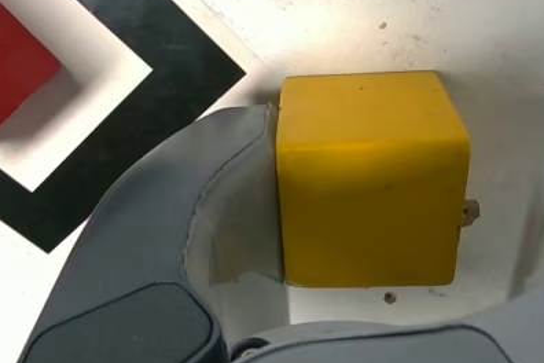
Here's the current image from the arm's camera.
From the image, the width of the yellow block at (x=374, y=146) is estimated at 37 millimeters.
The camera is separated from the yellow block at (x=374, y=146) by 105 millimeters.
